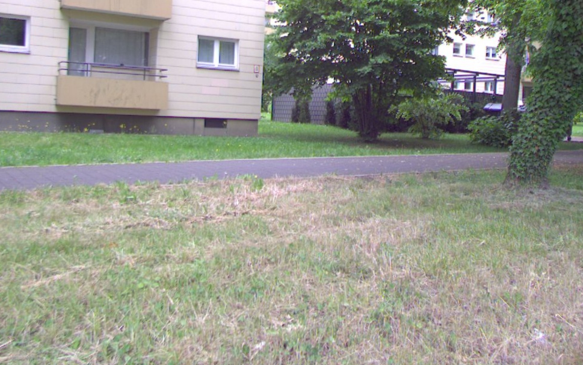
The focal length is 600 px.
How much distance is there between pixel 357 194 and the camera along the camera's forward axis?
7752 mm

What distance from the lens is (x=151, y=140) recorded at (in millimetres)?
15585

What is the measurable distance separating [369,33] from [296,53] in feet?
9.01

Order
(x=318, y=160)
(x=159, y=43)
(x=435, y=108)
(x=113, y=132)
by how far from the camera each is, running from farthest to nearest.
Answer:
(x=435, y=108) > (x=159, y=43) > (x=113, y=132) > (x=318, y=160)

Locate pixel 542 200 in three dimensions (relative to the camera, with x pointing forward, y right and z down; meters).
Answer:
(7.94, 3.33, 0.22)

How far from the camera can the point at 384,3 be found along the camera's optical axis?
16.5 metres

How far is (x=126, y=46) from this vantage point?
61.4ft

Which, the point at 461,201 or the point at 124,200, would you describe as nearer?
the point at 124,200

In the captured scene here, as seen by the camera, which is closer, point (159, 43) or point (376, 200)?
point (376, 200)

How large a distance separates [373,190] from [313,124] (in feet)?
55.6

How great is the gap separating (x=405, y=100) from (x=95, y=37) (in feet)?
37.5

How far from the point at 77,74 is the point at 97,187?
32.9ft

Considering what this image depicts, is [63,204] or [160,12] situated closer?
[63,204]

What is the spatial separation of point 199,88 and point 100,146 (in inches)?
230

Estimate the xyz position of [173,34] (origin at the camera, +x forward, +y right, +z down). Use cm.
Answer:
(1826, -366, -442)

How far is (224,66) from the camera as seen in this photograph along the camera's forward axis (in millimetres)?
19192

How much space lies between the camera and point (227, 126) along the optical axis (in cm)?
1953

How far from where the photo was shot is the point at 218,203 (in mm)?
6762

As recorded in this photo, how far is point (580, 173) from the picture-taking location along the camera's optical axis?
11695mm

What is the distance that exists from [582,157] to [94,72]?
1408cm

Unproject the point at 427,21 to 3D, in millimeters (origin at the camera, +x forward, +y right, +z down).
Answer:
(17104, 4003, -4521)

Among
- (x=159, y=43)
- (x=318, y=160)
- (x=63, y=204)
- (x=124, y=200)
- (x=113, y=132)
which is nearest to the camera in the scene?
(x=63, y=204)

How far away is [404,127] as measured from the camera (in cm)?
2490
